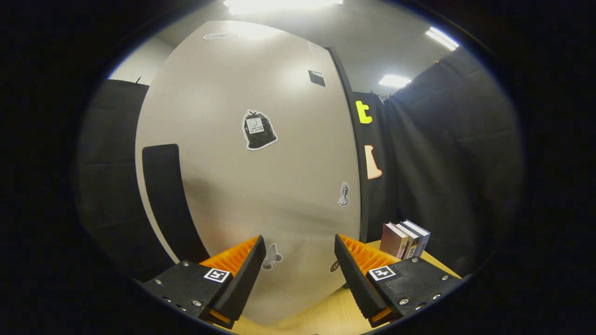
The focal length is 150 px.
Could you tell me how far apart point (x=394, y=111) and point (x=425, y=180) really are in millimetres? 776 mm
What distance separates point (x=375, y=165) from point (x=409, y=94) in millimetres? 781 mm
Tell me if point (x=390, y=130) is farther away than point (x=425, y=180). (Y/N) Y
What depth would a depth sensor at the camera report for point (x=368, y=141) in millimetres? 1240 mm
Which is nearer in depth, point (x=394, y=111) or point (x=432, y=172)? Point (x=432, y=172)
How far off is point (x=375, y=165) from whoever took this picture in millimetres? 1189 mm
